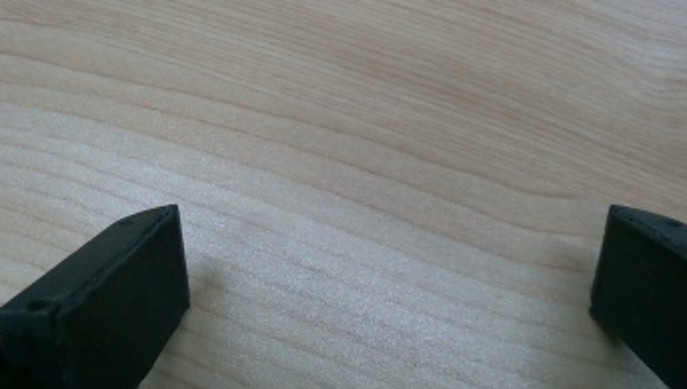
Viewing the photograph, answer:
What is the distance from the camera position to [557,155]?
0.11 meters

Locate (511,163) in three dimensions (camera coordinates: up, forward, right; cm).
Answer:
(0.8, 11.3, 4.4)

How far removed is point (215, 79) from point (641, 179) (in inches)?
4.68

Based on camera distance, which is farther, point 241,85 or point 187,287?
point 241,85

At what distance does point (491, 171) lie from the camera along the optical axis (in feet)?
0.37

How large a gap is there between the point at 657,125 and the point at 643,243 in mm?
65

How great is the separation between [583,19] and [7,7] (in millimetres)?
185

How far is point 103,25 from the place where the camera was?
0.450 ft

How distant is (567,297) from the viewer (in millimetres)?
97

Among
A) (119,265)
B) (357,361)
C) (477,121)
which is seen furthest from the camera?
(477,121)

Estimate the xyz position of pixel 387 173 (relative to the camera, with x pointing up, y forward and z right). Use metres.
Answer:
(0.005, 0.112, 0.011)

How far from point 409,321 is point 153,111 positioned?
89 millimetres

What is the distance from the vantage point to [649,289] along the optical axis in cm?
7.1

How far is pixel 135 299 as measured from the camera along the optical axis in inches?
2.73

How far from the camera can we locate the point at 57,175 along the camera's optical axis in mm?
113

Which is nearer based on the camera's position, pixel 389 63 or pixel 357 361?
pixel 357 361

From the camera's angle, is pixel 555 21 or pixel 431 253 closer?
pixel 431 253

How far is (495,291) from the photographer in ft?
0.32

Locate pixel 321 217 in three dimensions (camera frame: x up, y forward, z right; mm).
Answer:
(-6, 107, -5)

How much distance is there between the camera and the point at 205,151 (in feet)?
0.38

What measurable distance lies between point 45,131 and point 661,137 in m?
0.17

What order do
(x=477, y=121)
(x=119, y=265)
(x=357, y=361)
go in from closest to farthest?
(x=119, y=265) → (x=357, y=361) → (x=477, y=121)
